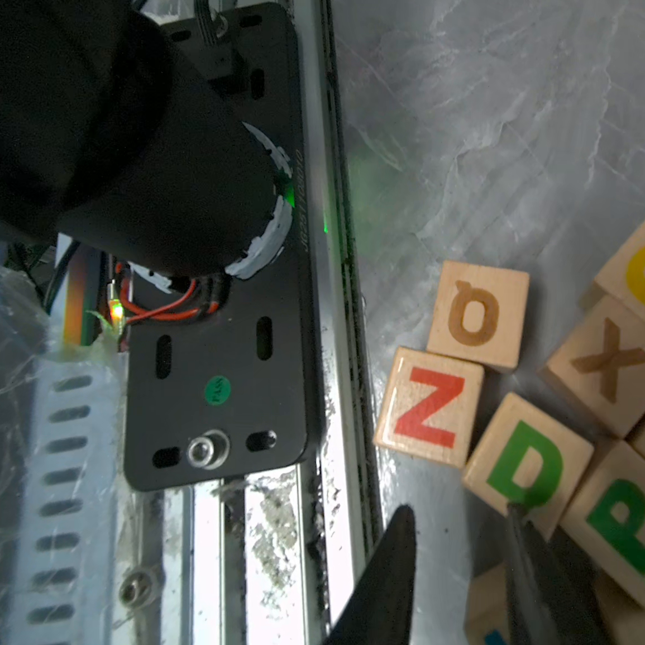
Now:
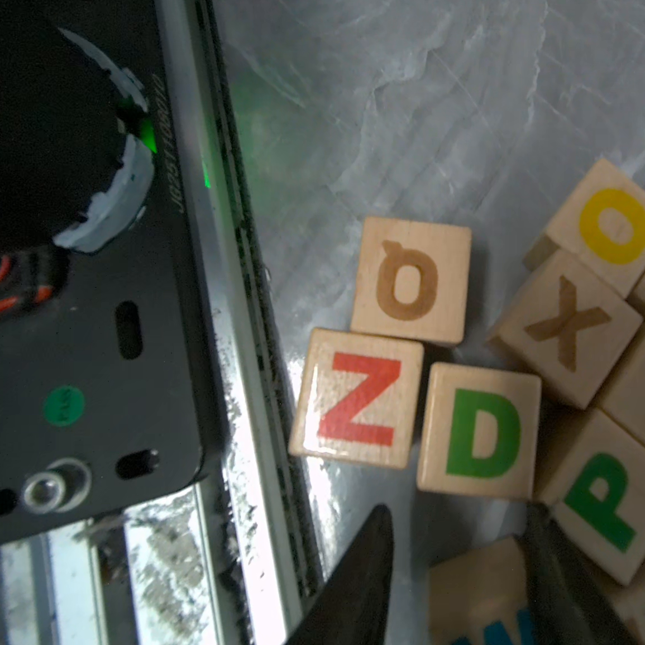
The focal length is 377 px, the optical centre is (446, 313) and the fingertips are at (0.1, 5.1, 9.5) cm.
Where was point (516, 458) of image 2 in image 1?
[554, 474]
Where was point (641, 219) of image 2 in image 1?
out of view
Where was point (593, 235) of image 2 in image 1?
[639, 284]
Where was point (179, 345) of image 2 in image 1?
[297, 352]
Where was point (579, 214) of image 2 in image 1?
[627, 265]
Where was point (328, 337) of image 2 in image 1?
[408, 354]
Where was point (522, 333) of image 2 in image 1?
[568, 365]
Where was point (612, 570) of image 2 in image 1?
[631, 590]
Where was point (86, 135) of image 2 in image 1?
[251, 196]
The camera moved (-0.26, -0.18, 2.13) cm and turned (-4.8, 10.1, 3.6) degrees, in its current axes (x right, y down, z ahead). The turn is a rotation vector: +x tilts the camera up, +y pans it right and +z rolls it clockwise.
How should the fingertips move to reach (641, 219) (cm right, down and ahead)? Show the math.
In image 1: out of view, so can't triangulate
Estimated depth ≈ 10.6 cm
Right of the camera = (x - centre x) · depth / focal length = (641 - 446) · 10.6 / 377 = 5.5 cm
Down from the camera = (y - centre y) · depth / focal length = (219 - 313) · 10.6 / 377 = -2.6 cm
Offset = (right, down, depth) - fingertips = (5.5, -2.6, 10.6) - (0.1, 5.1, 9.5) = (5.4, -7.7, 1.1) cm
Is that point where the fingertips would close? no
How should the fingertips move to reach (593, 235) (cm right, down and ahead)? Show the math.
In image 1: (639, 284)
Lens distortion: small
Corrected for the turn = (639, 284) rotated by (4.8, -10.1, -3.6) degrees = (560, 246)
Shift in x = 560 - 593 = -33 px
Pixels from centre = 560 - 446 = 114 px
Depth = (focal length · move right - pixels from centre · move ahead) / shift = (377 · (-0.26) - 114 · 2.13) / (-33) = (-98.02 - 242.82) / (-33) = -340.84 / (-33) = 10.3 cm
Right of the camera = (x - centre x) · depth / focal length = (593 - 446) · 10.3 / 377 = 4.0 cm
Down from the camera = (y - centre y) · depth / focal length = (235 - 313) · 10.3 / 377 = -2.1 cm
Offset = (right, down, depth) - fingertips = (4.0, -2.1, 10.3) - (0.1, 5.1, 9.5) = (3.9, -7.2, 0.8) cm
Is that point where the fingertips would close? no
